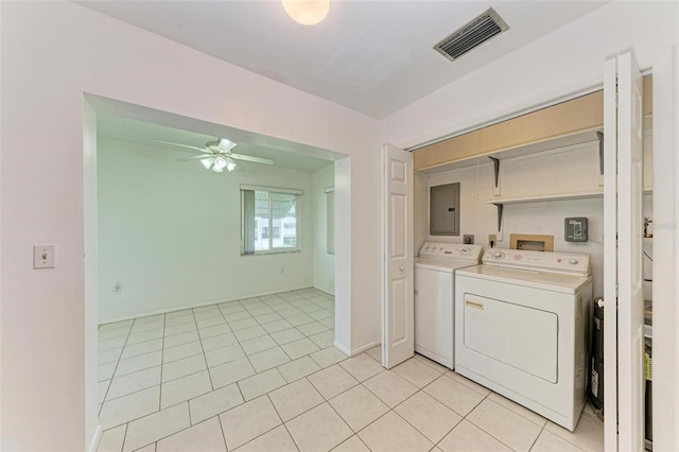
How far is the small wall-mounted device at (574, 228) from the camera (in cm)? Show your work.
Edges: (576, 217), (576, 242)
True size ≈ 21.6 cm
Size in the image = 242 - 217 = 25 px
Focal length ≈ 240 px
Distance from the camera = focal length * true size / size in the image = 240 * 21.6 / 25 = 207.4 cm
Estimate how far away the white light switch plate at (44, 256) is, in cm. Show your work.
Edges: (43, 244), (43, 269)
True size ≈ 12.5 cm
Size in the image = 269 - 244 = 25 px
Distance from the camera = focal length * true size / size in the image = 240 * 12.5 / 25 = 120.0 cm
